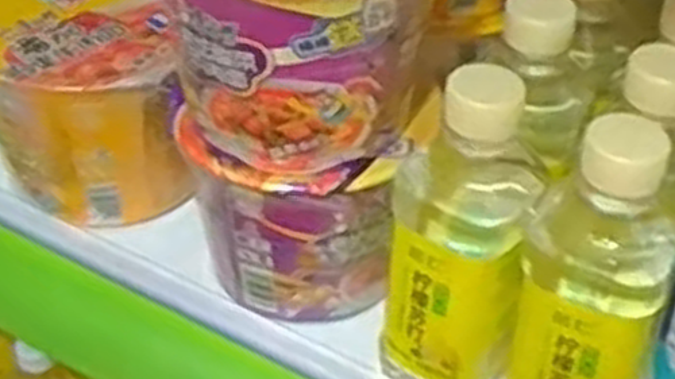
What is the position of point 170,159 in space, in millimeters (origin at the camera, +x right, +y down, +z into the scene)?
(-91, -17, 582)

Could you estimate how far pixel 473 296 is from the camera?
45.8cm

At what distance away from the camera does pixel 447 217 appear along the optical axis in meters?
0.48

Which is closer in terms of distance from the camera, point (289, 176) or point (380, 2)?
point (380, 2)

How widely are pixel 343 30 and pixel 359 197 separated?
0.09 meters

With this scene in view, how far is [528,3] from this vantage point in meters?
0.47

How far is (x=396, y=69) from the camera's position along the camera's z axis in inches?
18.02

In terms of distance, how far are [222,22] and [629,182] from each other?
172 millimetres

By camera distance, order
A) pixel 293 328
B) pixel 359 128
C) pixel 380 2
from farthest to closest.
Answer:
pixel 293 328, pixel 359 128, pixel 380 2

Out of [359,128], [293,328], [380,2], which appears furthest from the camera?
[293,328]

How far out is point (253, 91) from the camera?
0.44 meters

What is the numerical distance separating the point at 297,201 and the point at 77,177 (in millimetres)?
150

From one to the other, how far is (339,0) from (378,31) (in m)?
0.03

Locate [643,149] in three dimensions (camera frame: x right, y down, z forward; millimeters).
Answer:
(114, -15, 386)

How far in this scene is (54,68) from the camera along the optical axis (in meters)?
0.53

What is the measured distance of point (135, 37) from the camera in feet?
1.84

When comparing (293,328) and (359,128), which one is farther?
(293,328)

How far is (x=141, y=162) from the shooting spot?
0.57m

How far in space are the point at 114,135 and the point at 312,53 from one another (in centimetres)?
16.7

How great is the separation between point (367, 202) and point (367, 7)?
0.11 m

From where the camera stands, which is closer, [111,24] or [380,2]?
[380,2]

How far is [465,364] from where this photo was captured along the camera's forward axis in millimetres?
482

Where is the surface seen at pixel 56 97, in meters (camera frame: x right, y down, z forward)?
(-0.139, -0.046, 0.522)
